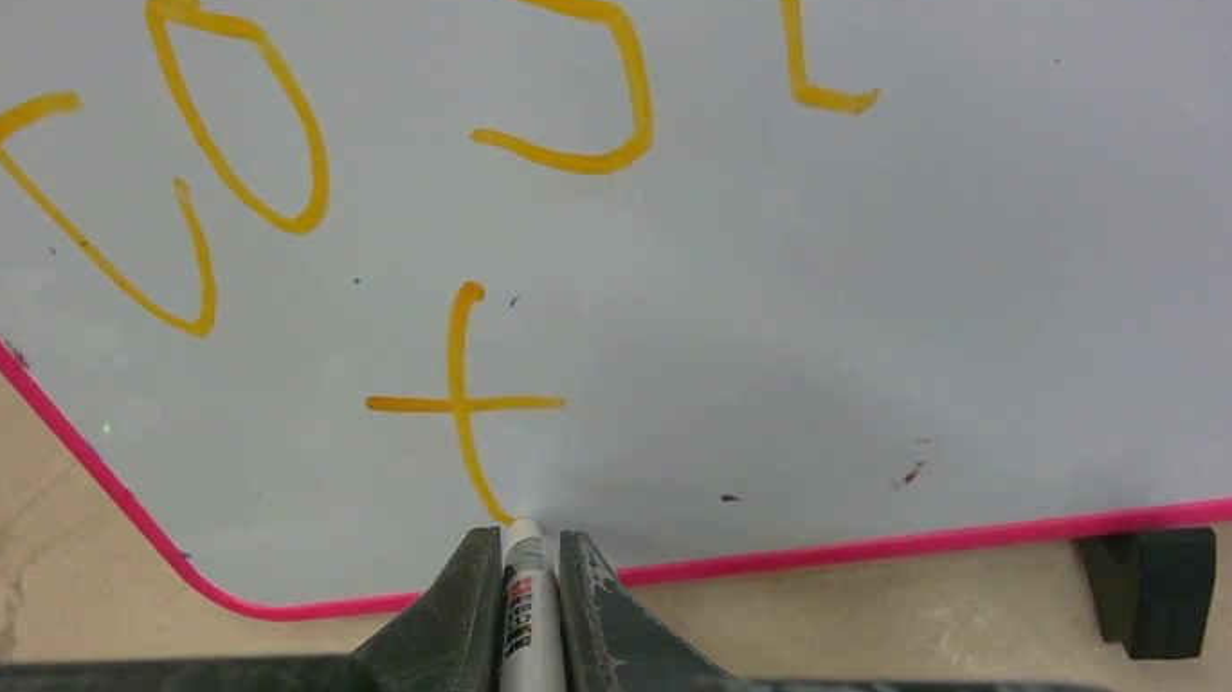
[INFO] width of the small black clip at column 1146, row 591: 2.4 centimetres
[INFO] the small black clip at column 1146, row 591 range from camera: 15.6 centimetres
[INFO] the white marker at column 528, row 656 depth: 9.9 centimetres
